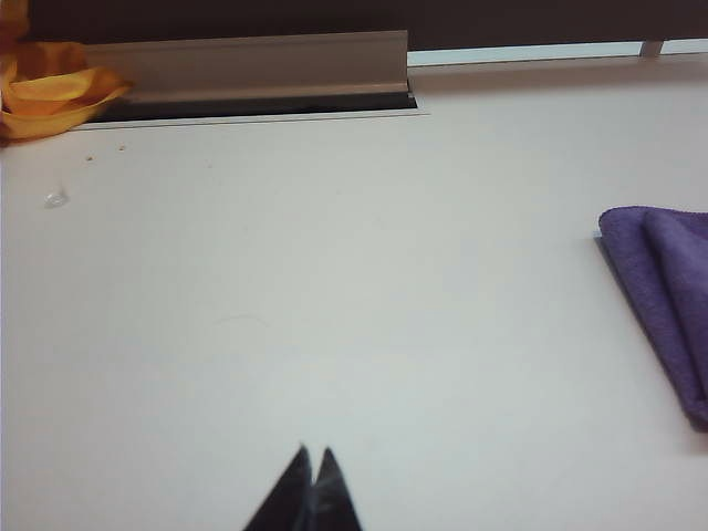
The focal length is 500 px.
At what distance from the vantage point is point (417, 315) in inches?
11.27

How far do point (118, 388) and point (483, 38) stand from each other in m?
0.562

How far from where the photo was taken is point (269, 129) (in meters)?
0.499

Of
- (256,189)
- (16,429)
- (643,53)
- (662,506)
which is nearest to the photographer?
(662,506)

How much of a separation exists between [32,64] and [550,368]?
604 millimetres

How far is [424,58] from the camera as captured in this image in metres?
0.644

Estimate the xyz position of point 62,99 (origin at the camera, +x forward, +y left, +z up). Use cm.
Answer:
(51.1, 30.5, 17.0)

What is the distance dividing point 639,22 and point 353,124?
1.281 ft

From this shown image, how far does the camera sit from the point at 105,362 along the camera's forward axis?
10.44 inches

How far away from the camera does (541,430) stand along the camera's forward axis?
22.6 cm

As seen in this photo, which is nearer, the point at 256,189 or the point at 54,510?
the point at 54,510

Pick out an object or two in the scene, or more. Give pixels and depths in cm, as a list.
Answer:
- grey rail (249,66): 58.2 cm
- cloth (664,300): 27.1 cm

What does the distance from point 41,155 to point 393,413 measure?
1.403 ft

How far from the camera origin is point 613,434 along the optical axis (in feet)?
0.733

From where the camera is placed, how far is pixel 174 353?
0.269 metres

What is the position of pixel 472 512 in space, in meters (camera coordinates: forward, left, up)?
(0.198, -0.043, -0.096)

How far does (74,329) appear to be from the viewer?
0.937 ft

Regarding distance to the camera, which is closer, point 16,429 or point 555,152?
point 16,429
